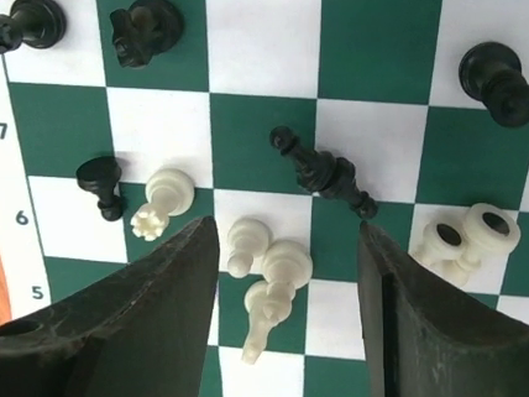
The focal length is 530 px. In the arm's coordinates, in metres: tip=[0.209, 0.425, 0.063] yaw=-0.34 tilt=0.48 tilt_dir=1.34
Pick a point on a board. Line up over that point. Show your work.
Board: at (339, 4)
Spot straight below the gripper: (295, 182)
Offset right in the image ≈ 0.014 m
Offset up in the image ≈ 0.057 m
Image right, in the arm's axes = (cos(yaw), sin(yaw)) = (cos(-0.34), sin(-0.34)) = (0.943, -0.333)
Image up, in the arm's axes = (-sin(yaw), cos(yaw)) = (0.333, 0.943)
Move = offset right × image right + offset up × image up = 0.014 × (0.943, -0.333) + 0.057 × (0.333, 0.943) = (0.032, 0.049) m
New position = tip + move = (0.209, 0.425) + (0.032, 0.049) = (0.241, 0.474) m
Distance to move = √(0.032² + 0.049²) = 0.059 m
Lined up before moving (within 0.02 m)? 0.059 ≥ 0.02, so no
